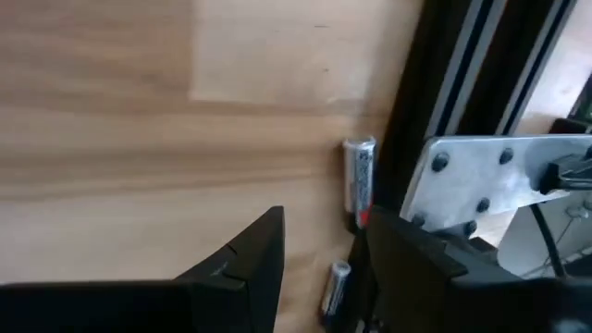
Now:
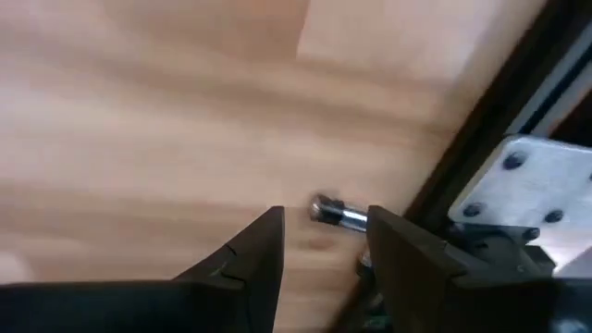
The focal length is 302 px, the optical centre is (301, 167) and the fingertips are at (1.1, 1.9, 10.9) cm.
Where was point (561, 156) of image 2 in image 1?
[474, 148]
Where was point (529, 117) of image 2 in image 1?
[440, 118]
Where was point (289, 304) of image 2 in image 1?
out of view
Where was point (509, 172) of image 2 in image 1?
[438, 174]
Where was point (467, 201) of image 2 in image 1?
[412, 211]
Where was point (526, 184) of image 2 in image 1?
[454, 182]
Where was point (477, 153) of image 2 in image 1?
[406, 161]
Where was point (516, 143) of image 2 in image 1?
[437, 145]
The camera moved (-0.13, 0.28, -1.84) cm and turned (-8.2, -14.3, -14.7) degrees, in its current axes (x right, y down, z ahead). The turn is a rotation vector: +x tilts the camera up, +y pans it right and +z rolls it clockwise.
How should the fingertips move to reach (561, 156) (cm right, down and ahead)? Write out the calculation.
In image 1: (474, 148)
Lens distortion: small
Without the rotation = (474, 148) rotated by (8.2, 14.3, 14.7) degrees = (601, 162)
Parallax in x = 601 - 561 = 40 px
Pixels from centre = 601 - 301 = 300 px
Depth = (focal length × move right - pixels from centre × move ahead) / parallax = (302 × (-0.13) - 300 × (-1.84)) / 40 = (-39.26 - (-552)) / 40 = 512.74 / 40 = 12.8 cm
Right of the camera ≈ 11.2 cm
Down from the camera ≈ -0.5 cm
Offset = (right, down, depth) - fingertips = (11.2, -0.5, 12.8) - (1.1, 1.9, 10.9) = (10.1, -2.4, 1.9) cm
If I closed now, would that point be between the fingertips? no
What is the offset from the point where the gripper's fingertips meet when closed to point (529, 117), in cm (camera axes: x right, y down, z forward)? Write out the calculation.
In image 1: (440, 118)
Lens distortion: small, but there's too little parallax to triangulate reliably
Estimated depth ≈ 12.7 cm
Right of the camera = (x - centre x) × depth / focal length = (529 - 301) × 12.7 / 302 = 9.6 cm
Down from the camera = (y - centre y) × depth / focal length = (117 - 167) × 12.7 / 302 = -2.1 cm
Offset = (right, down, depth) - fingertips = (9.6, -2.1, 12.7) - (1.1, 1.9, 10.9) = (8.5, -4.0, 1.8) cm
If I closed now, would that point be between the fingertips? no
